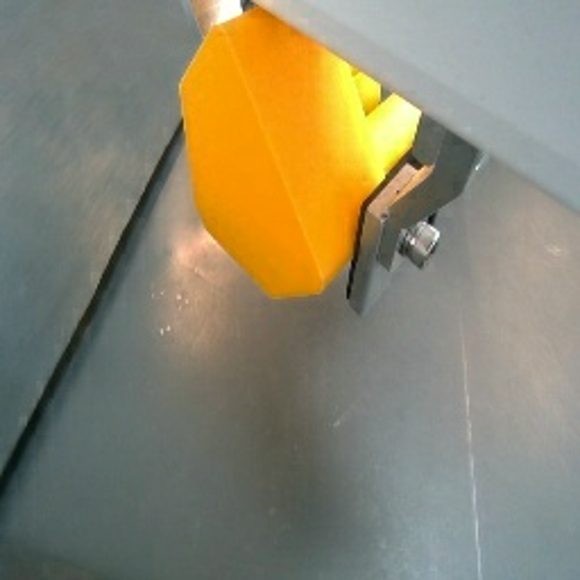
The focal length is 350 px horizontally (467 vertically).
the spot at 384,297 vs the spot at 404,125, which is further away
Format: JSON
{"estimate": "spot at 384,297"}
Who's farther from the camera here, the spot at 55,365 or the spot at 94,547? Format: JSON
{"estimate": "spot at 55,365"}
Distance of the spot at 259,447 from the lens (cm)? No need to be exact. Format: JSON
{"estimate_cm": 20}
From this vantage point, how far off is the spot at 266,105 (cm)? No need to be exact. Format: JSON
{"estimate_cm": 11}
